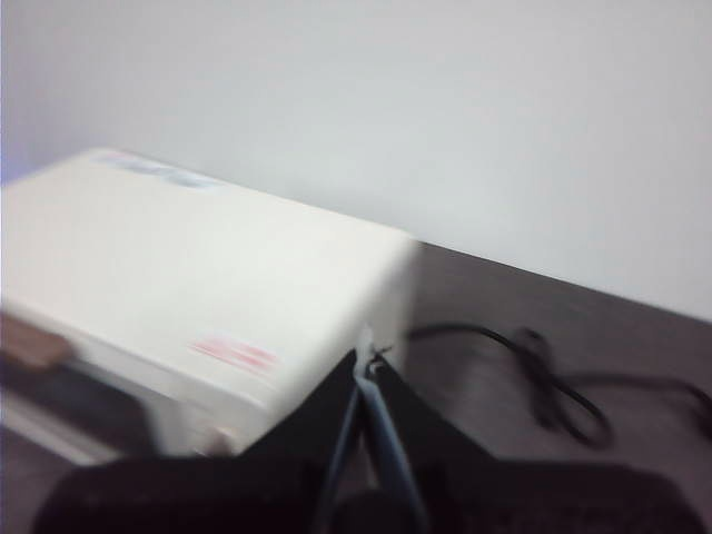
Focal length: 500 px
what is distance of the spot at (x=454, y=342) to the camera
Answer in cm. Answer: The depth is 59.4cm.
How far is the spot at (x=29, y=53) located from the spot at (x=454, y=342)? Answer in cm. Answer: approx 88.4cm
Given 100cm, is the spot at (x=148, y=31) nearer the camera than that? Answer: Yes.
